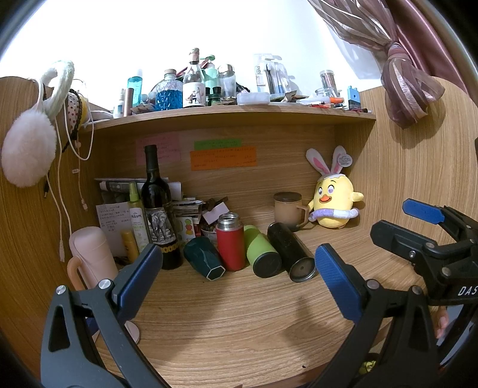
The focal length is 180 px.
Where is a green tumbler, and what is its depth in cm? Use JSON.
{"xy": [264, 259], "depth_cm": 34.9}
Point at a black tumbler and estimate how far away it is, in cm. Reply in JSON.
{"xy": [298, 263], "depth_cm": 32.5}
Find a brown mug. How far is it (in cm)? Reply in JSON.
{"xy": [287, 202], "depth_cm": 53.6}
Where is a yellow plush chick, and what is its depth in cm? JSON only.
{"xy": [334, 195], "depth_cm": 51.0}
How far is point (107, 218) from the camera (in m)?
0.374
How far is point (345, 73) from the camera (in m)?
0.495
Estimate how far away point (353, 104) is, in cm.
43.0
